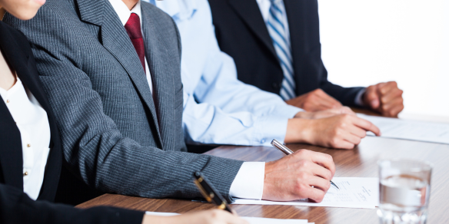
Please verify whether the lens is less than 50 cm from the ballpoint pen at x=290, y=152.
no
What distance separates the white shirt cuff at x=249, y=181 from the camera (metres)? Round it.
About 0.97 m.
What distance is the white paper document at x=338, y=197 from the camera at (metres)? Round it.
Close to 0.98 m.
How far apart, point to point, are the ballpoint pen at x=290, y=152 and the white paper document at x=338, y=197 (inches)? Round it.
Roughly 5 in in a straight line.
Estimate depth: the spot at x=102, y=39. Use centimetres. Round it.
Approximately 110 cm.
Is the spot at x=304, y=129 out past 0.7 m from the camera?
yes
